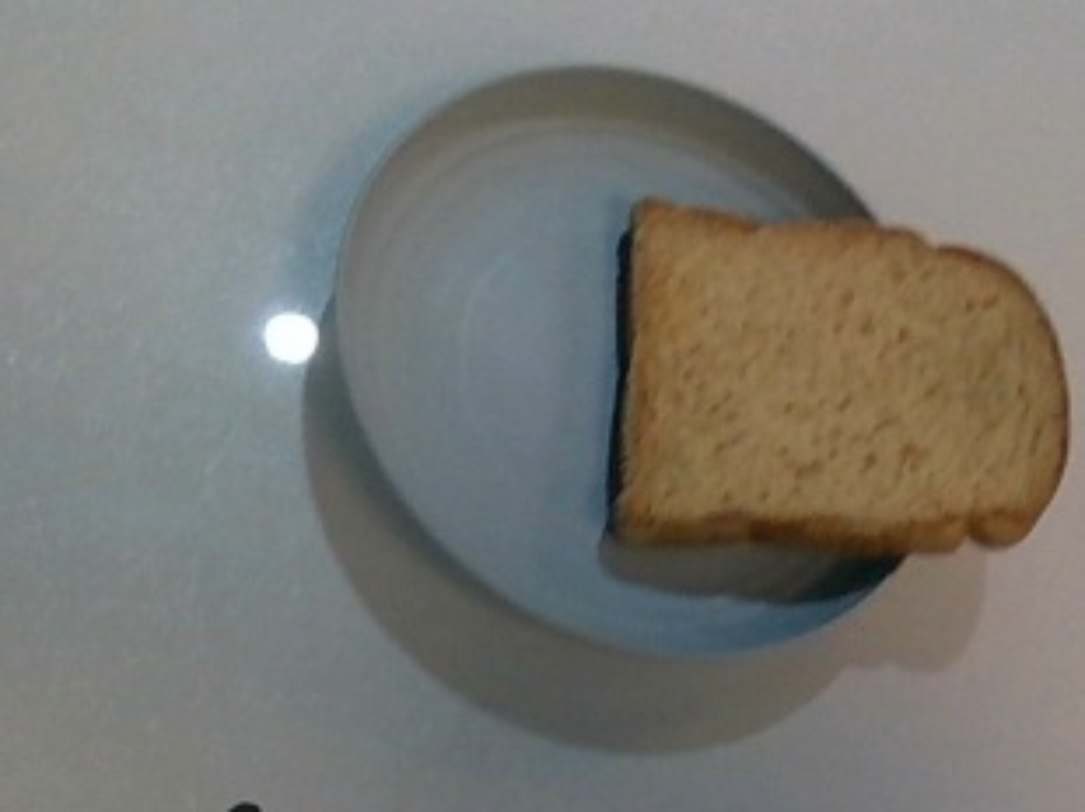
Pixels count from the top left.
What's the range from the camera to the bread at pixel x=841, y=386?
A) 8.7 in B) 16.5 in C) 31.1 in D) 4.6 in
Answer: B)
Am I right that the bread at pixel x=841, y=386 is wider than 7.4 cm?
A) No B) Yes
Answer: B)
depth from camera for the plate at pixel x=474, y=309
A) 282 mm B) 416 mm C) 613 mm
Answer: B)
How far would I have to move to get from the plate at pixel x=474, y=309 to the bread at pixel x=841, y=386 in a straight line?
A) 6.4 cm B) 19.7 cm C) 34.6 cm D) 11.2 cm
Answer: D)
